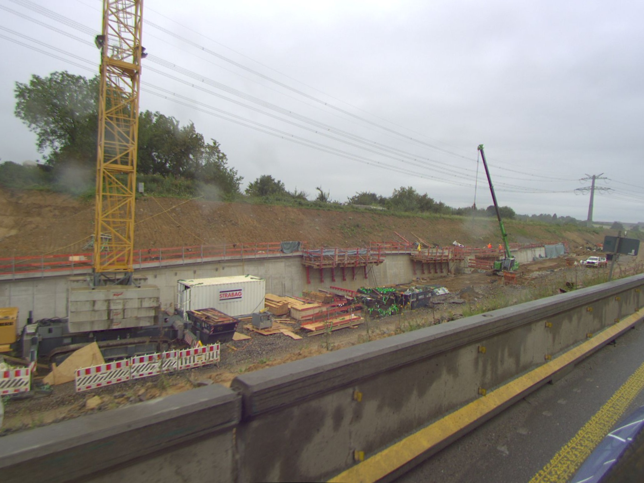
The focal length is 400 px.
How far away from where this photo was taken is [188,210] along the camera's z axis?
43.5m

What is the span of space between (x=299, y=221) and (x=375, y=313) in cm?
2314

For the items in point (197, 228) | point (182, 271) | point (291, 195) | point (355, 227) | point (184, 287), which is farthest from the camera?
point (291, 195)

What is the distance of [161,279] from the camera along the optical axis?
32596 mm

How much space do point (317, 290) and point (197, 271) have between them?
1402cm

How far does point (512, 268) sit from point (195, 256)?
1728 inches

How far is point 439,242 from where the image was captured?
68178 millimetres

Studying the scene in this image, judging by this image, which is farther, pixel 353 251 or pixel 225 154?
pixel 225 154

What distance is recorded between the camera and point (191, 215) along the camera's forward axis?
141 ft

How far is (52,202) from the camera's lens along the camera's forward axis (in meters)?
42.7

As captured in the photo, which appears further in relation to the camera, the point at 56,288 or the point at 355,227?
the point at 355,227

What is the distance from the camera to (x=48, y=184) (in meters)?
46.9

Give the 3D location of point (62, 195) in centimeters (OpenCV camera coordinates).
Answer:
(-2932, -499, 4352)

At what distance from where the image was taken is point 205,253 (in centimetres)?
3761

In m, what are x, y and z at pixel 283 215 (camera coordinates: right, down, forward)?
(-5.10, -3.28, 51.98)

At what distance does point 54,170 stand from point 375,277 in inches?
1654

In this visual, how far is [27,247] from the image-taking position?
97.7ft

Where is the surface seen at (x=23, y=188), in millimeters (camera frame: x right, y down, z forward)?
(-34111, -5793, 43813)

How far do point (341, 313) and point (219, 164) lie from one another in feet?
131

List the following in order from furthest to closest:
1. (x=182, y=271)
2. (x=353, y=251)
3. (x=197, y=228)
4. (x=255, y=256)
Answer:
(x=353, y=251) > (x=197, y=228) > (x=255, y=256) > (x=182, y=271)

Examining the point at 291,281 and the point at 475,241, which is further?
the point at 475,241

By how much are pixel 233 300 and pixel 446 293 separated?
907 inches

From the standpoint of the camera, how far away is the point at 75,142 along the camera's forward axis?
152 ft
